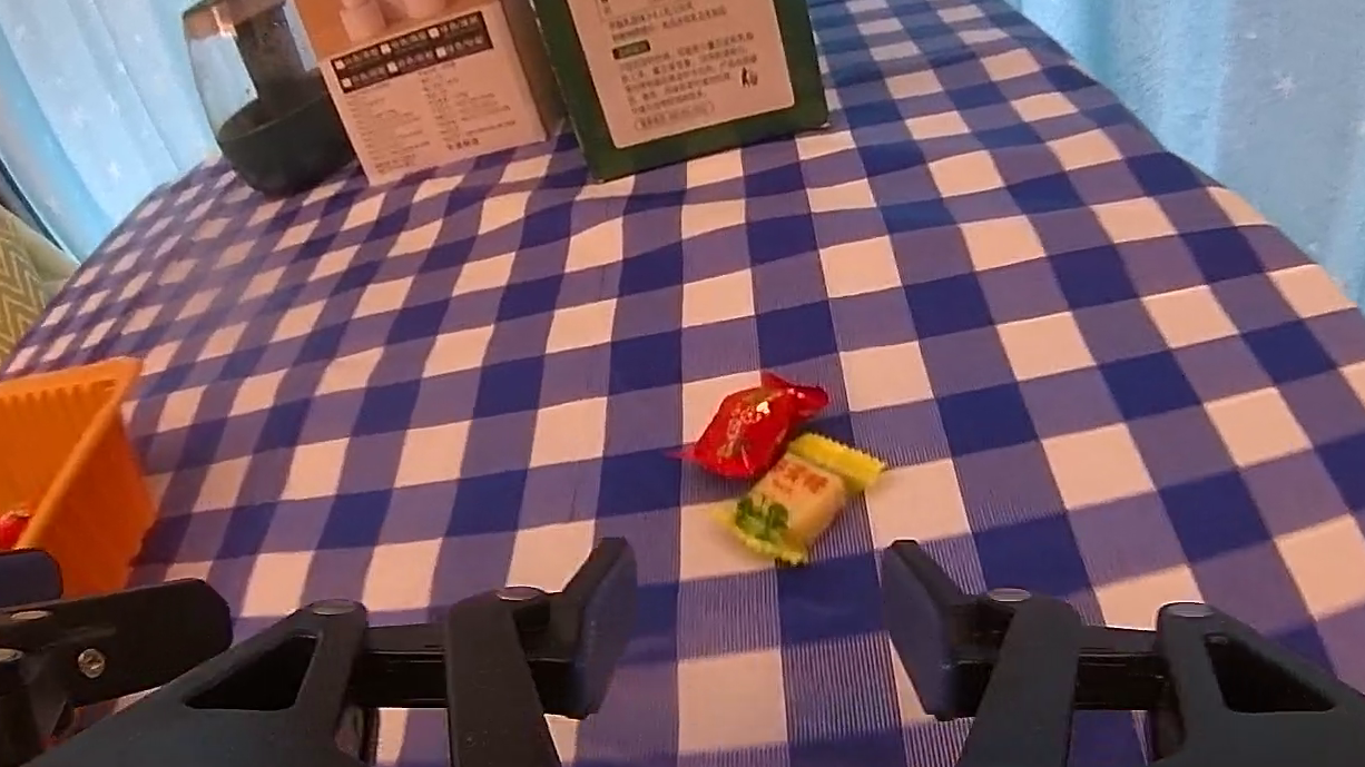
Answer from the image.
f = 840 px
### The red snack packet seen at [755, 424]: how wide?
2.4 cm

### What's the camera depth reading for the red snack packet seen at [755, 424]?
25.0 cm

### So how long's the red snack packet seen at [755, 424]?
3.7 cm

